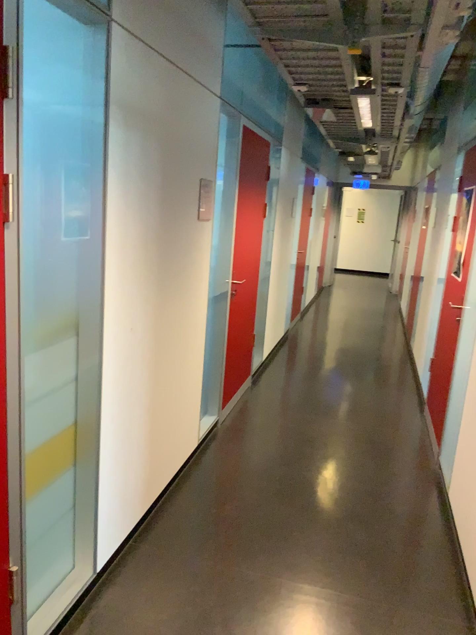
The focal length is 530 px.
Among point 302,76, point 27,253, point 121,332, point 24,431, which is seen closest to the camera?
point 27,253

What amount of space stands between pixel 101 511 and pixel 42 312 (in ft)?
2.88

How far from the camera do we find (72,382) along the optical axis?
6.47ft

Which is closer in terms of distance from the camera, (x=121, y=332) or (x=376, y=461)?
(x=121, y=332)

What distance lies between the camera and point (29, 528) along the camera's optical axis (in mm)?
1879

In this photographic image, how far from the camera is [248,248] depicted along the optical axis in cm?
424

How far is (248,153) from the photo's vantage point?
154 inches

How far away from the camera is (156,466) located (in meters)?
2.71

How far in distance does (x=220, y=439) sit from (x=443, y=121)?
330 cm

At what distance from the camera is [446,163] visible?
4520 millimetres

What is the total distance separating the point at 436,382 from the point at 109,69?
304 centimetres

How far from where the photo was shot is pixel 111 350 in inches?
82.4

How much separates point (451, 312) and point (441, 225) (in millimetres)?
1128

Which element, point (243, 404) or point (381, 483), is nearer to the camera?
point (381, 483)

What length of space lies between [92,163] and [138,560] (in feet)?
5.60

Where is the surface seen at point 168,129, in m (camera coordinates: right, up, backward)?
(-0.30, 0.79, -2.31)

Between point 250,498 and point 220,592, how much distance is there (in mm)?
760

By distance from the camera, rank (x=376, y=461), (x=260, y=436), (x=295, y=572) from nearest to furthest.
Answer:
(x=295, y=572) → (x=376, y=461) → (x=260, y=436)

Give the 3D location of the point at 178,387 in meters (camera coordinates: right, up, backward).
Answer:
(-0.32, -0.42, -2.89)

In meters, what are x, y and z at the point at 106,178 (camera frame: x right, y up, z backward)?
(-0.46, 0.47, -1.86)

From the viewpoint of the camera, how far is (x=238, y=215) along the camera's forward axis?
391 centimetres

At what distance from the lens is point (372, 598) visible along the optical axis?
224cm

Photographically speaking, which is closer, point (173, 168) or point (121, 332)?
point (121, 332)
